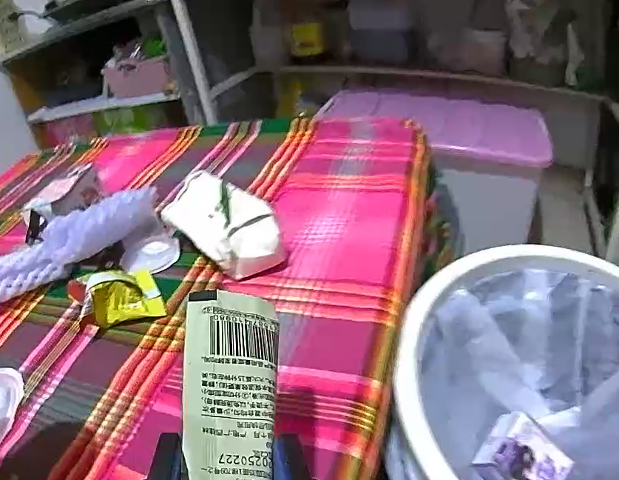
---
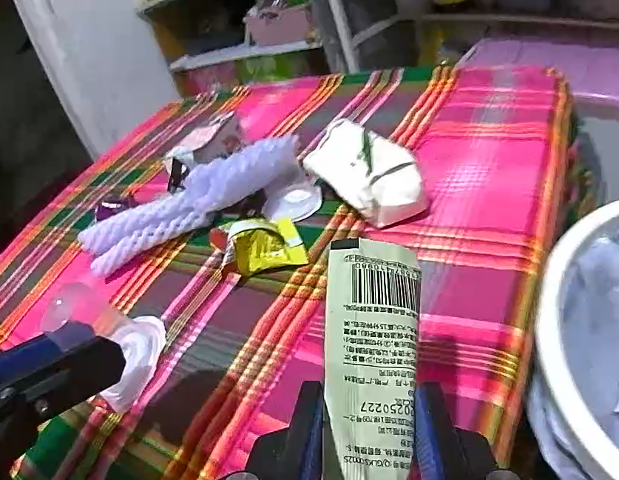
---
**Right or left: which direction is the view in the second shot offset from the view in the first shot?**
Left.

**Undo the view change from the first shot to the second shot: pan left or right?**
Right.

